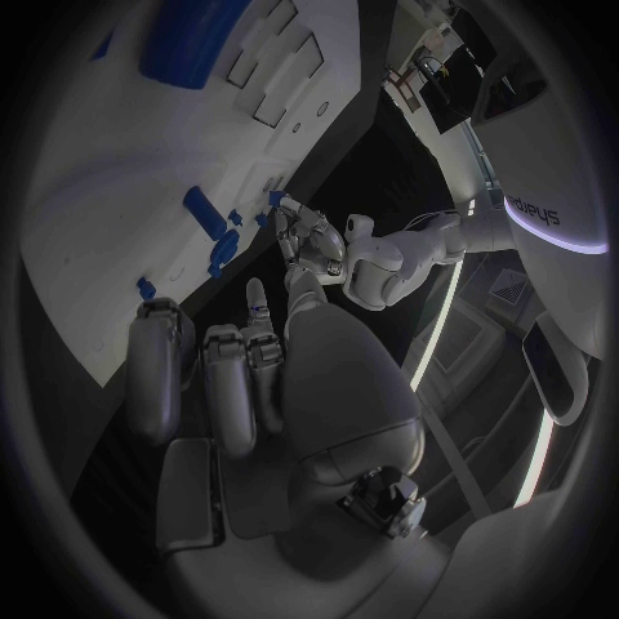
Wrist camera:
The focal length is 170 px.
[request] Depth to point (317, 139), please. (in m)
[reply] 0.266 m
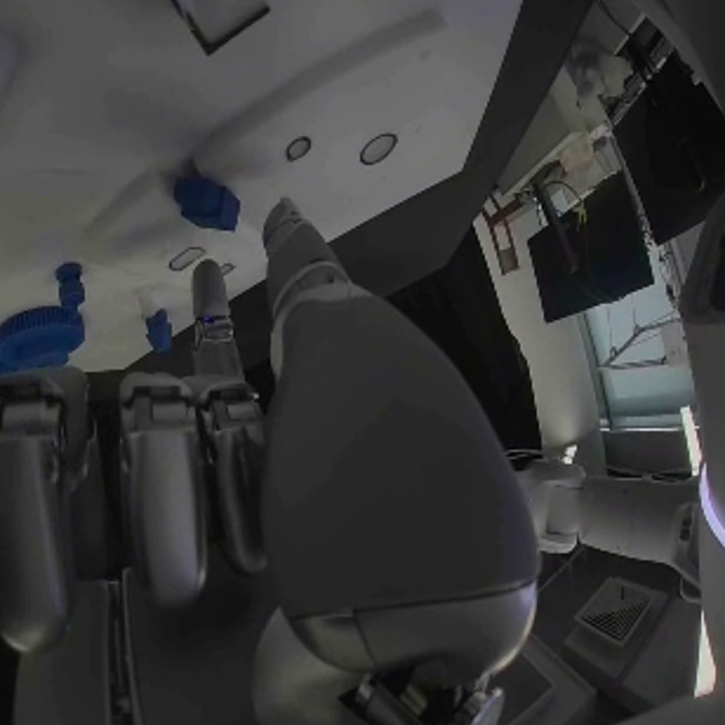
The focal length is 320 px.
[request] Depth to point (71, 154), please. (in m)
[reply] 0.068 m
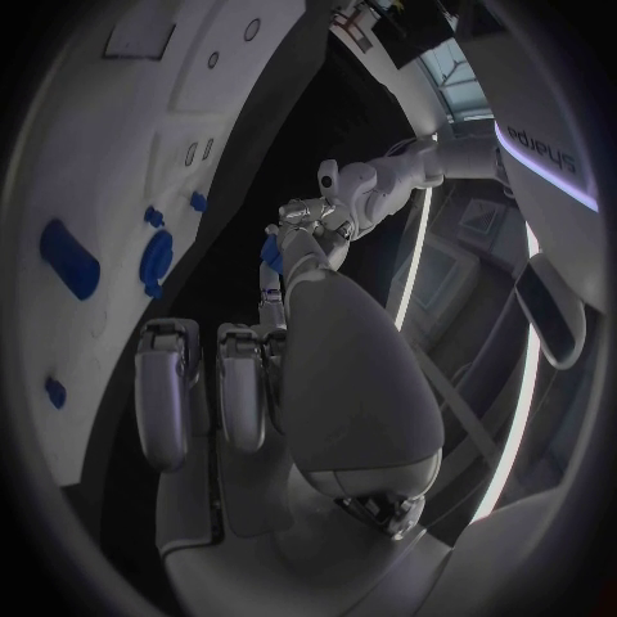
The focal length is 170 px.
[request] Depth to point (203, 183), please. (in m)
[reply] 0.219 m
